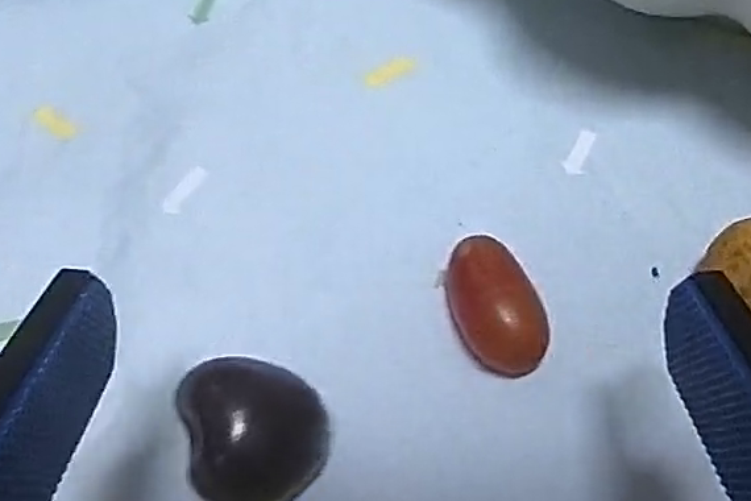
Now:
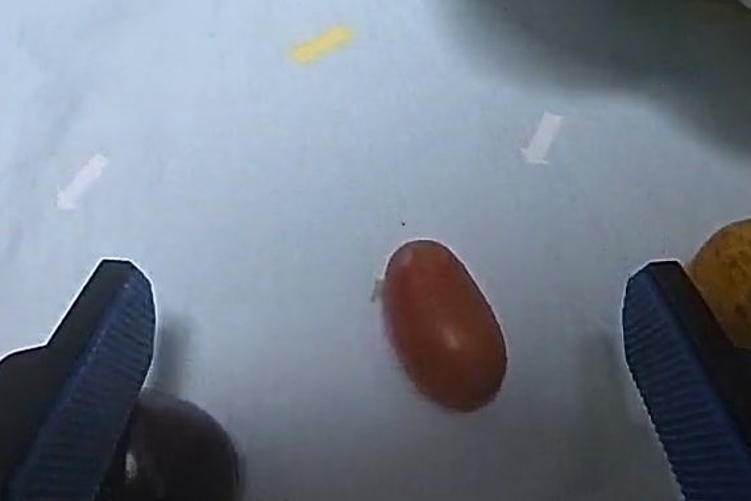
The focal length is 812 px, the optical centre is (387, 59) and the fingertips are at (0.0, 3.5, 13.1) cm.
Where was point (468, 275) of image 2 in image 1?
[518, 264]
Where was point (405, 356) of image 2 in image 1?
[464, 332]
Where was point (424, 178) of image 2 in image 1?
[480, 185]
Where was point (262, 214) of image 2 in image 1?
[342, 216]
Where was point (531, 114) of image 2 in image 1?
[571, 131]
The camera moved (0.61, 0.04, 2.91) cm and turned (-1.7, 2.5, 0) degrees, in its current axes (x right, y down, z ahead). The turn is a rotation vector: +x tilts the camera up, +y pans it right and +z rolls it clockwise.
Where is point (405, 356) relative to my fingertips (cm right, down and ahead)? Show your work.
In image 1: (464, 332)
Lens distortion: small
With the camera's turn undone = (464, 332) rotated by (1.7, -2.5, 0) degrees = (428, 305)
Disparity in y = 305 - 356 = -51 px
Pixels from centre = 305 - 59 = 246 px
Depth = (focal length · move down - pixels from centre · move ahead) / disparity = (812 · 0.04 - 246 · 2.91) / (-51) = (32.48 - 715.86) / (-51) = -683.38 / (-51) = 13.4 cm
Right of the camera ≈ 0.3 cm
Down from the camera ≈ 5.1 cm
From the fingertips = (right, down, depth) - fingertips = (0.3, 5.1, 13.4) - (0.0, 3.5, 13.1) = (0.3, 1.6, 0.3) cm
Is that point where the fingertips would close? maybe
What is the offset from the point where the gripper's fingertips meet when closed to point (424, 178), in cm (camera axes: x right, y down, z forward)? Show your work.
In image 1: (480, 185)
Lens distortion: small
With the camera's turn undone = (480, 185) rotated by (1.7, -2.5, 0) degrees = (444, 160)
Disparity in x = 444 - 424 = 20 px
Pixels from centre = 444 - 387 = 57 px
Depth = (focal length · move right - pixels from centre · move ahead) / disparity = (812 · 0.61 - 57 · 2.91) / 20 = (495.32 - 165.87) / 20 = 329.45 / 20 = 16.5 cm
Right of the camera = (x - centre x) · depth / focal length = (424 - 387) · 16.5 / 812 = 0.8 cm
Down from the camera = (y - centre y) · depth / focal length = (178 - 59) · 16.5 / 812 = 2.4 cm
From the fingertips = (right, down, depth) - fingertips = (0.8, 2.4, 16.5) - (0.0, 3.5, 13.1) = (0.8, -1.1, 3.4) cm
Is that point where the fingertips would close? no
